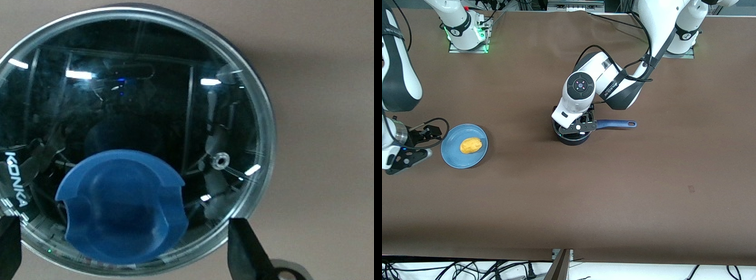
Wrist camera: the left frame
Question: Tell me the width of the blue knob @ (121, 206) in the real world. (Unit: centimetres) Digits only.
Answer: 5.2

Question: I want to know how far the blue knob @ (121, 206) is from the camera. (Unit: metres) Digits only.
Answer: 0.163

